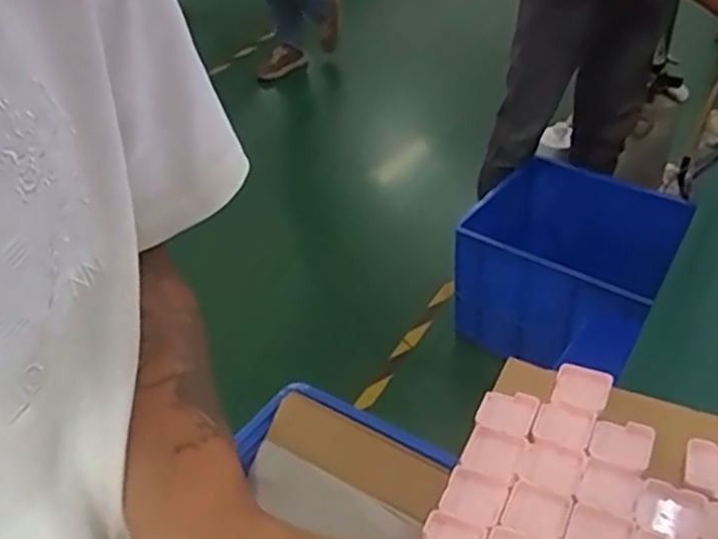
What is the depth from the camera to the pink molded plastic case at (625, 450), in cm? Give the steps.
Opposite edges: (591, 435), (651, 453)
True size across the line of sight ~ 6.8 cm
Apparent size = sqrt((651 - 591)**2 + (453 - 435)**2) = 63 px
Focal length ~ 740 px
Depth = focal length * true size / apparent size = 740 * 6.8 / 63 = 79.9 cm
